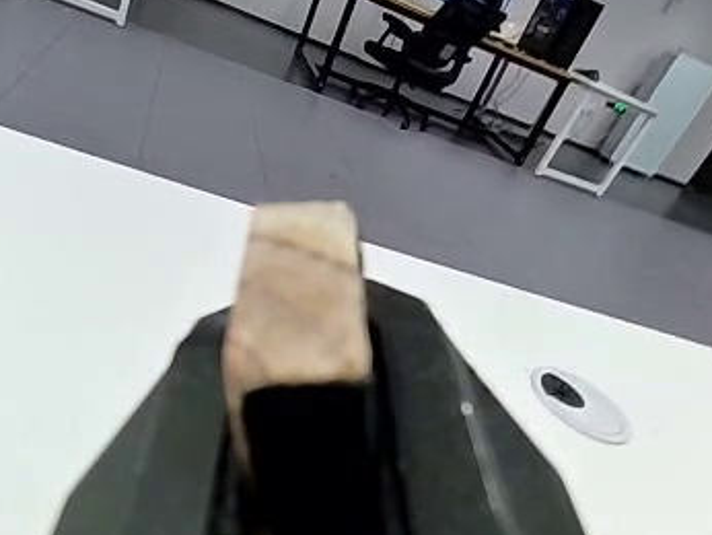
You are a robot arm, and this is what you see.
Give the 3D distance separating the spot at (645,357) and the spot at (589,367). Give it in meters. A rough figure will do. Around 0.08 m.
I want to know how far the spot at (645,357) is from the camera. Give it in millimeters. Somewhere near 508 mm.
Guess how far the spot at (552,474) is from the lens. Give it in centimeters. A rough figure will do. Maybe 6 cm.
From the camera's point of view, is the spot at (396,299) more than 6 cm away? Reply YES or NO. YES
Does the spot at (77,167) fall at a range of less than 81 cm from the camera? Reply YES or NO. YES
